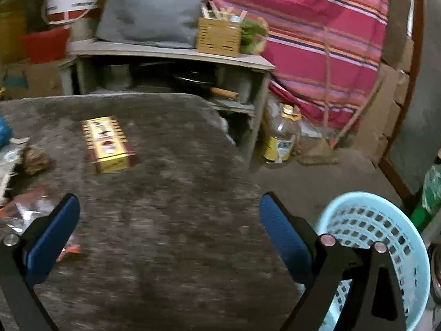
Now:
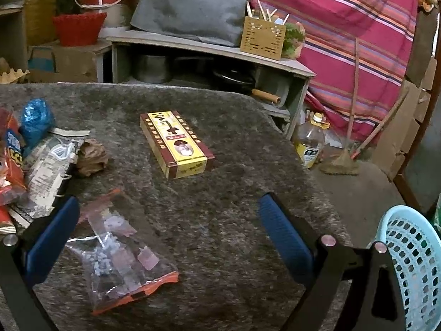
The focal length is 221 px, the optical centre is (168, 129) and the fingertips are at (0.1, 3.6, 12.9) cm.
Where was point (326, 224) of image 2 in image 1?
[245, 214]
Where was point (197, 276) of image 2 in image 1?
[100, 252]
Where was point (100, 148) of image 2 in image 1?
[40, 151]
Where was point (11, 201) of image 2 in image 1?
out of view
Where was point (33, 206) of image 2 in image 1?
out of view
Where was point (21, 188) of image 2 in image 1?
out of view
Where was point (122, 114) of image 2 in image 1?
[70, 122]
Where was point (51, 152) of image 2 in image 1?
[5, 157]
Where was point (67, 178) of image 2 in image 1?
[13, 175]
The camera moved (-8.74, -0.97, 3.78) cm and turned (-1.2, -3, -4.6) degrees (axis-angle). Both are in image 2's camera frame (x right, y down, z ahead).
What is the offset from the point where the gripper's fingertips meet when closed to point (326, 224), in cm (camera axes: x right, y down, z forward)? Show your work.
Match in image 1: (245, 214)
Lens distortion: too large to triangulate
Depth: about 18.3 cm
Right of the camera: about 17.8 cm
Down from the camera: about 10.7 cm
From the fingertips = (right, down, depth) - fingertips = (17.8, 10.7, 18.3) - (0.1, 3.6, 12.9) = (17.7, 7.1, 5.4) cm
Between the fingers? no
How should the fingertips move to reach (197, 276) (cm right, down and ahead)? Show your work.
Match in image 1: (100, 252)
Lens distortion: too large to triangulate
Depth: about 14.9 cm
Right of the camera: about 2.4 cm
Down from the camera: about 11.9 cm
From the fingertips = (right, down, depth) - fingertips = (2.4, 11.9, 14.9) - (0.1, 3.6, 12.9) = (2.3, 8.3, 2.0) cm
Between the fingers? no
